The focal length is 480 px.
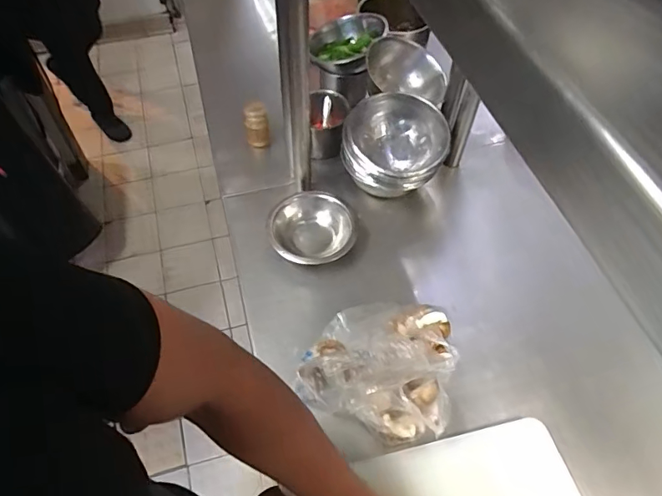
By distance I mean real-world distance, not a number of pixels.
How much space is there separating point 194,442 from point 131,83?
150.1cm

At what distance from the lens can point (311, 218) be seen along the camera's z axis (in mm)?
845

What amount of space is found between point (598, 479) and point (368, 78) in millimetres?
772

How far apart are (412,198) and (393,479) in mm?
469

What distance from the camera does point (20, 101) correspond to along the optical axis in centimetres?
139.1

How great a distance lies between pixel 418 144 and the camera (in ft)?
2.830

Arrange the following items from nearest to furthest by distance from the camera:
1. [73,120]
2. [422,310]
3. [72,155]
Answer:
1. [422,310]
2. [72,155]
3. [73,120]

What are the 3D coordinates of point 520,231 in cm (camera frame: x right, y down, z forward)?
(33.4, -2.9, 87.2)

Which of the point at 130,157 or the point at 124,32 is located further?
the point at 124,32

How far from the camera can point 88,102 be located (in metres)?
1.988

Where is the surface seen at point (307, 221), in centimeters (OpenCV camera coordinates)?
(-4.2, -4.6, 84.7)

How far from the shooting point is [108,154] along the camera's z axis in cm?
199.5

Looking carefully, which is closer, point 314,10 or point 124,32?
point 314,10

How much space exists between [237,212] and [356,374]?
16.99 inches

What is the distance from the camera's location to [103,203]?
1.799m

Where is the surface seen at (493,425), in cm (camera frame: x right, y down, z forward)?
(21.9, 24.0, 66.3)

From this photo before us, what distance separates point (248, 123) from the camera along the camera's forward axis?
36.19 inches

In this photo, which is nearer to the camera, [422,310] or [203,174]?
[422,310]

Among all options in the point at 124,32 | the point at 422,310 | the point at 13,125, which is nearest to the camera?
the point at 422,310

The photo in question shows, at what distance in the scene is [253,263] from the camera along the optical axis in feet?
2.835

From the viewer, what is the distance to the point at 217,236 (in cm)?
180.5

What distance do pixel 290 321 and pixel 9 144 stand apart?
1134 millimetres

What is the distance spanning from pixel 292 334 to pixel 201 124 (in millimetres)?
1745
